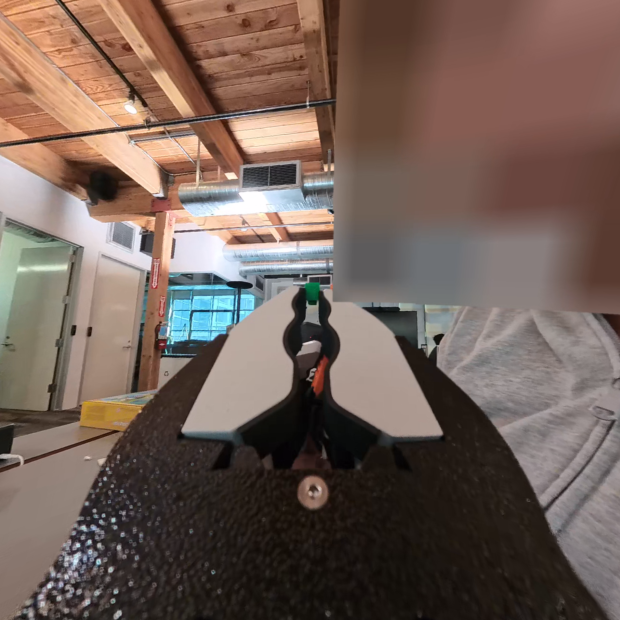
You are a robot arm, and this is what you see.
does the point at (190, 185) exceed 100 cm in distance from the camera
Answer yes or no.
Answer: Yes.
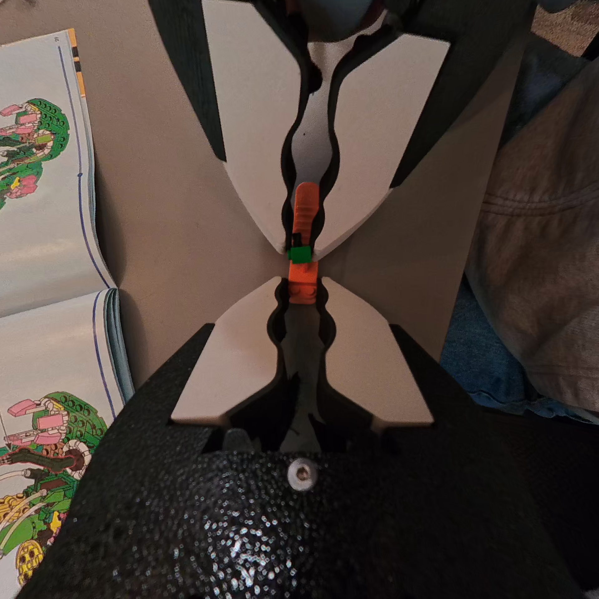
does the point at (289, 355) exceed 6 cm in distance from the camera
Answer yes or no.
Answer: Yes.
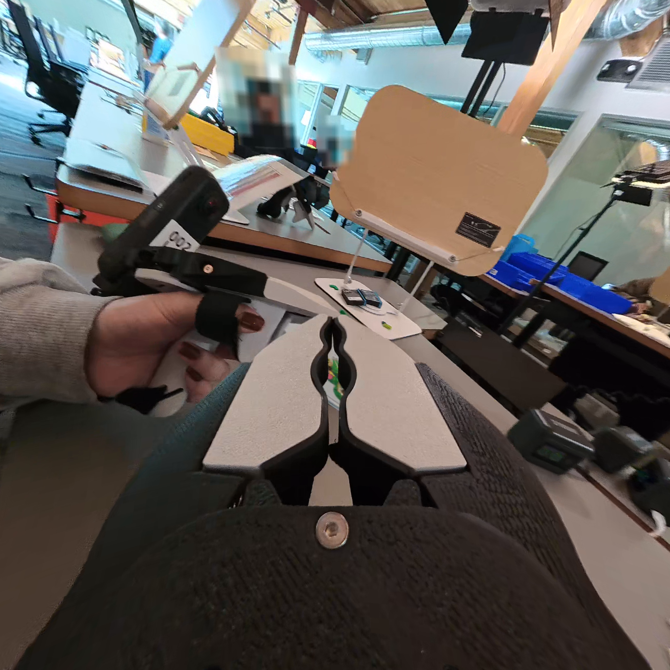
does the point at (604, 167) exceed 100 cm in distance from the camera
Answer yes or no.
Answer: Yes.
